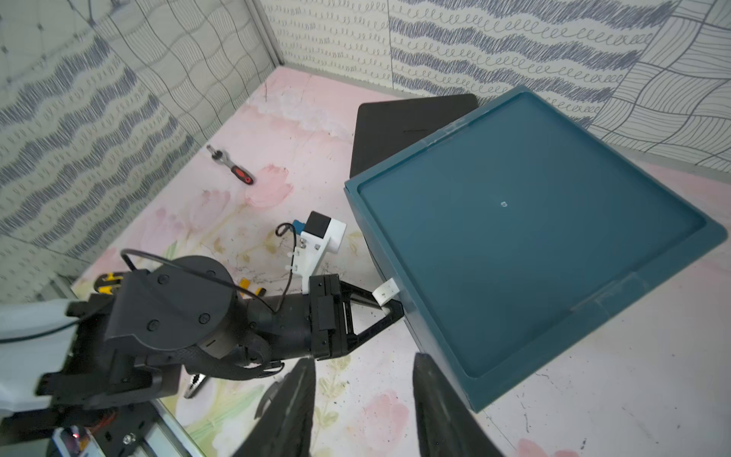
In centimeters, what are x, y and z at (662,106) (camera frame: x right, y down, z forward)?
(46.5, -17.0, 39.5)

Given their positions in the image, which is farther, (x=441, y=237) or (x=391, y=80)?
(x=391, y=80)

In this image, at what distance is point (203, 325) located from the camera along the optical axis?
0.161m

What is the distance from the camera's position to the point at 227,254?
1.613 ft

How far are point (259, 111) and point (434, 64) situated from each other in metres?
0.442

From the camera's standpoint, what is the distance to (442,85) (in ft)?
1.852

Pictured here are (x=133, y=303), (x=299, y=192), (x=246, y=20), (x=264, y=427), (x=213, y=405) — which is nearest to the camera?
(x=264, y=427)

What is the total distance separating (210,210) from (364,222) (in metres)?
0.464

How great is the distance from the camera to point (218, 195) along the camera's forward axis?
1.844 ft

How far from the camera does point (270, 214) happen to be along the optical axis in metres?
0.518

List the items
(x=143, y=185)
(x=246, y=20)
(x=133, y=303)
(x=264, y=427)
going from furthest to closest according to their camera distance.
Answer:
(x=246, y=20)
(x=143, y=185)
(x=133, y=303)
(x=264, y=427)

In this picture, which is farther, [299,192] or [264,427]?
[299,192]

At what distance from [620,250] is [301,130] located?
58.5 centimetres

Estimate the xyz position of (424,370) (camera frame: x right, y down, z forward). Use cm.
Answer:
(2.1, 4.6, 8.7)

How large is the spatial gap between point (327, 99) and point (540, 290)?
61.6 cm

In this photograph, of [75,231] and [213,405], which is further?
[75,231]

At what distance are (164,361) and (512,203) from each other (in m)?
0.288

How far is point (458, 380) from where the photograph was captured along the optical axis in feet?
0.513

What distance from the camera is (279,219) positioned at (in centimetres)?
50.9

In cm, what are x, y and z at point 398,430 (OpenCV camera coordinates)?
(4.7, 24.7, 33.0)

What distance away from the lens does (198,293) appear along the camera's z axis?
16.7 cm

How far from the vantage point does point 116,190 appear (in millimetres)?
565

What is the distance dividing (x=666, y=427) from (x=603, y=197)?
304 millimetres

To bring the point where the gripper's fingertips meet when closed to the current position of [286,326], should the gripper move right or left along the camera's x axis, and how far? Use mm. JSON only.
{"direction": "left", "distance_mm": 68}

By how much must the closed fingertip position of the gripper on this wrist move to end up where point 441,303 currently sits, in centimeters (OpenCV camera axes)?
(5.5, 0.1, 8.5)

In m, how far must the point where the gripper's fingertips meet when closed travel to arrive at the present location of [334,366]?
0.317

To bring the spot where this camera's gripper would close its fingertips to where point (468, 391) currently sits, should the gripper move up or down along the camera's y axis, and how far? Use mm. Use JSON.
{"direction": "down", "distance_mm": 42}
